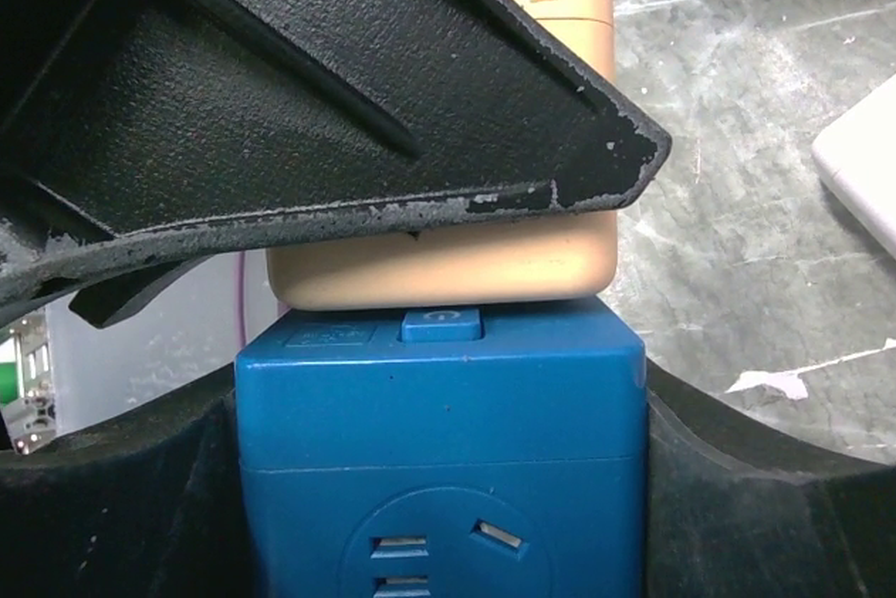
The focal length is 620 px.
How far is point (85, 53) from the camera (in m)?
0.08
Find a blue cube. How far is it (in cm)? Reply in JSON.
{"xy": [445, 431], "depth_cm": 8.4}
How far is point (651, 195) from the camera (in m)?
0.30
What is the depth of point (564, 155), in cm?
8.6
